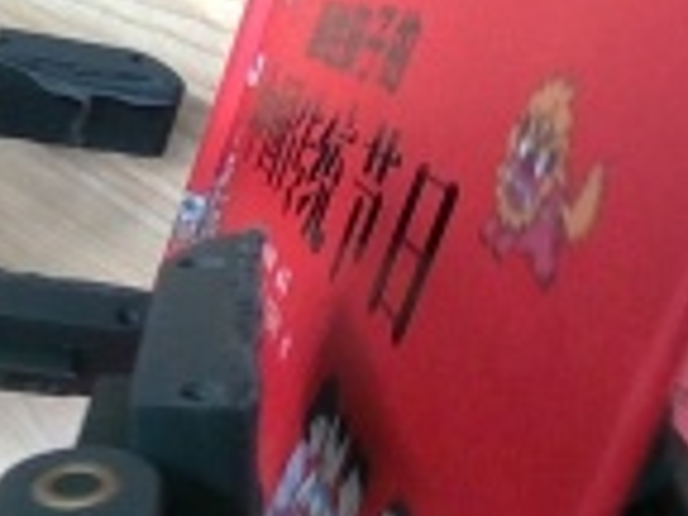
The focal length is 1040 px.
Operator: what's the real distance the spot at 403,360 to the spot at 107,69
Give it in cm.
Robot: Around 14.7 centimetres.
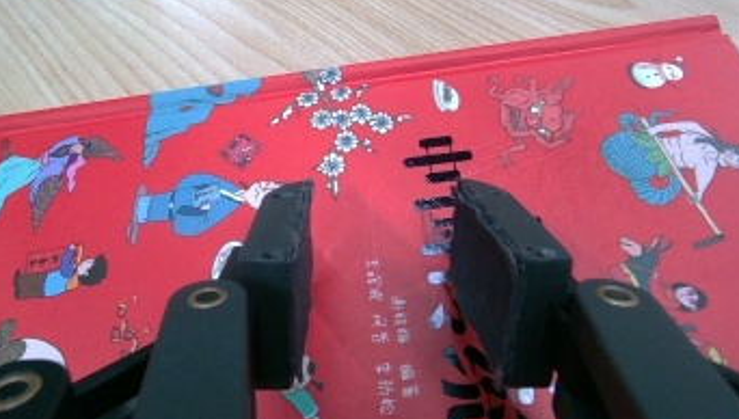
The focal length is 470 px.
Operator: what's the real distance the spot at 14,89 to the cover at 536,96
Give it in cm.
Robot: Around 18.7 centimetres.
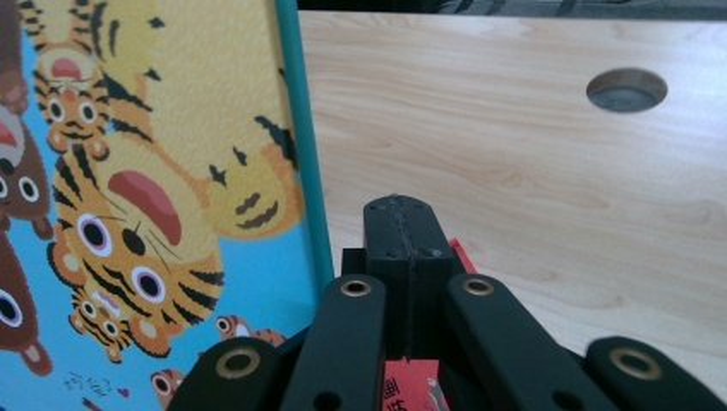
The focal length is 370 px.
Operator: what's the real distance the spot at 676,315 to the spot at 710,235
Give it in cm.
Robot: Around 5.3 centimetres.
